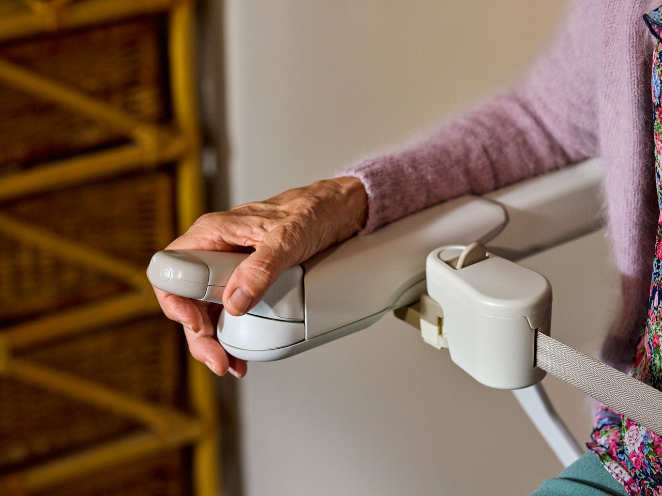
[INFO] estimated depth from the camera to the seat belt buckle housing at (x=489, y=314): 66.6 centimeters.
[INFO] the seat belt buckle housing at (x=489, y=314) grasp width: 8.8 centimeters.
